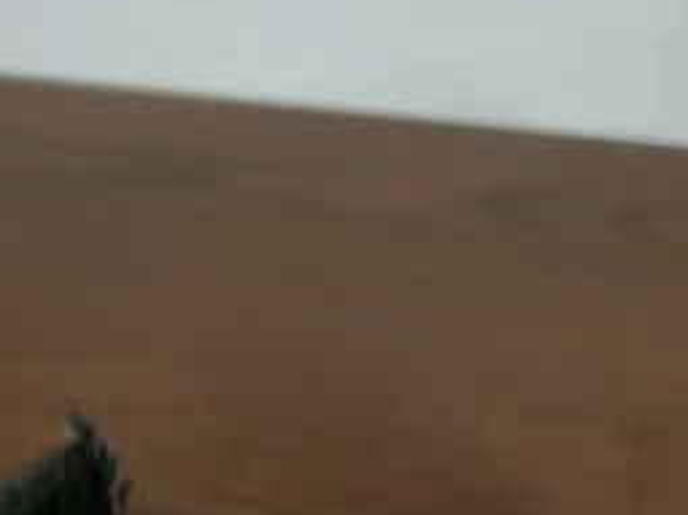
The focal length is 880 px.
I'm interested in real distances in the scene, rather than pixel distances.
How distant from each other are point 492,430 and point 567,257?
0.143m

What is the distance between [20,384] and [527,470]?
0.799 ft

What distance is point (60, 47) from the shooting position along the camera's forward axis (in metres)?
0.685

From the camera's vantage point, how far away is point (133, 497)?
40.4cm

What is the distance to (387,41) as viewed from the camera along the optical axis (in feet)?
2.040

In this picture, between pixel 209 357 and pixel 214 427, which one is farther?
pixel 209 357

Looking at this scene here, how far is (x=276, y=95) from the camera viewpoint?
0.668 metres

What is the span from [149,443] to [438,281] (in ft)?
0.572

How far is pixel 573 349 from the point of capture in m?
0.459

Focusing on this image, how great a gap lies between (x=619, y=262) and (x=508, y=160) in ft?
0.421

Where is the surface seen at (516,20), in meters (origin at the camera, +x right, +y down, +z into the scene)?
(0.119, -0.164, 0.589)

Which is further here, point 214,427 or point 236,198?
point 236,198

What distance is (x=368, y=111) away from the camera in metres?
0.660

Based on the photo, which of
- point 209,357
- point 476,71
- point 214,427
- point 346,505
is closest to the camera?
point 346,505

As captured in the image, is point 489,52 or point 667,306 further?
point 489,52

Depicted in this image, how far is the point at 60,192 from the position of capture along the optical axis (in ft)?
1.927

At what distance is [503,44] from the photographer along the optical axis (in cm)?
60.3

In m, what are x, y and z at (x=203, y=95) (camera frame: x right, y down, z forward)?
(-0.101, -0.122, 0.682)

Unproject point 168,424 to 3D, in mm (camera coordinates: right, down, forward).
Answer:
(-77, 76, 434)

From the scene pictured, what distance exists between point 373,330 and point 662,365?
154mm

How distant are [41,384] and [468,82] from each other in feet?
1.114

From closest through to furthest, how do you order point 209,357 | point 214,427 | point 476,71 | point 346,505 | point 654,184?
point 346,505
point 214,427
point 209,357
point 654,184
point 476,71

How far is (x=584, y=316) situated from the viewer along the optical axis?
0.477 m
